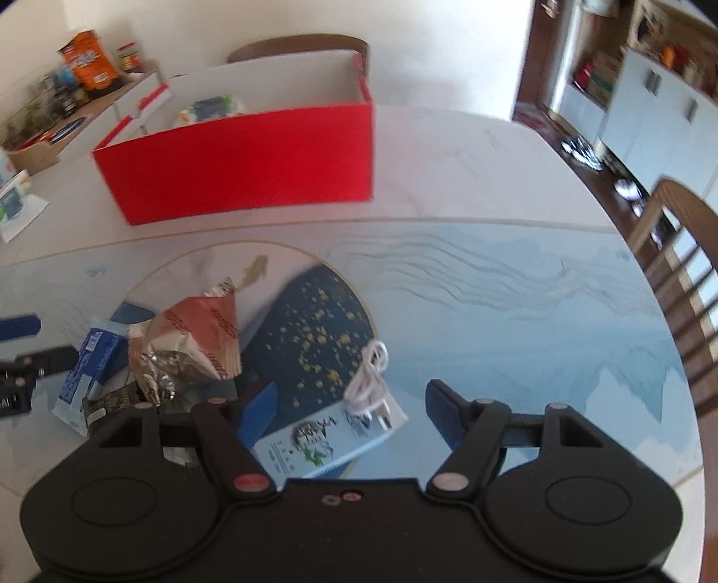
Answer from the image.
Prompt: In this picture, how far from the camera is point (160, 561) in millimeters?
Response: Estimated at 30mm.

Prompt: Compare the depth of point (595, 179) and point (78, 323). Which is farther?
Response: point (595, 179)

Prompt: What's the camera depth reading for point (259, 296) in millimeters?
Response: 267mm or so.

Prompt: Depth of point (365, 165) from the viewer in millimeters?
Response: It's 299mm away.

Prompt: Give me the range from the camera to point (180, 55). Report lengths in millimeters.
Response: Roughly 841mm from the viewpoint.

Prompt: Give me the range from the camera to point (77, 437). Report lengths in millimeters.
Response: It's 183mm away.

